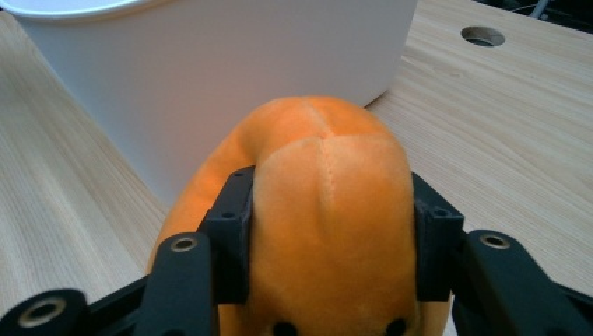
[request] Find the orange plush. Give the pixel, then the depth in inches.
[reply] [329, 210], 2.8 in
